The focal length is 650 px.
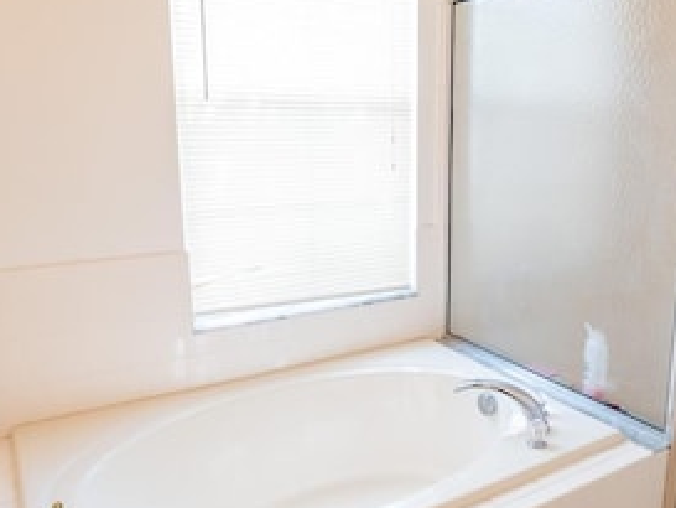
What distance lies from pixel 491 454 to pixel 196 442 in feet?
2.84

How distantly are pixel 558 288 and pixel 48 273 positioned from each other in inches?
57.6

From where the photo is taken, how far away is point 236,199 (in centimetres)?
207

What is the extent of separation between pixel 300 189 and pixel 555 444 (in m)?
1.11

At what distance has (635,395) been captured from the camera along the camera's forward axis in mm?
1746

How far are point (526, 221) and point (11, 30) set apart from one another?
151 cm

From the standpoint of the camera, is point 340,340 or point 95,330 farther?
point 340,340

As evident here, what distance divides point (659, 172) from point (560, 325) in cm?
60

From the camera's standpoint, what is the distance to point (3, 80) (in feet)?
5.69

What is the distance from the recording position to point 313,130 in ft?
6.97

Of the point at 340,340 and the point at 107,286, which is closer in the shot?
the point at 107,286

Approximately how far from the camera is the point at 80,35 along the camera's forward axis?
1780 mm

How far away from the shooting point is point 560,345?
1992mm

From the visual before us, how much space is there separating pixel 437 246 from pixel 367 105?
22.5 inches

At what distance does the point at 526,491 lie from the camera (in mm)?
1486

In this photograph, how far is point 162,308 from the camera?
2.01m

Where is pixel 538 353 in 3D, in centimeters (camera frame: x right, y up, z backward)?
(68, -33, -208)

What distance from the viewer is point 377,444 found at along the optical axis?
2175mm

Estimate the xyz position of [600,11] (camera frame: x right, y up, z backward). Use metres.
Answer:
(0.74, 0.68, -1.72)

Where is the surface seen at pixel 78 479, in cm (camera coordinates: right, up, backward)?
(-62, -55, -170)
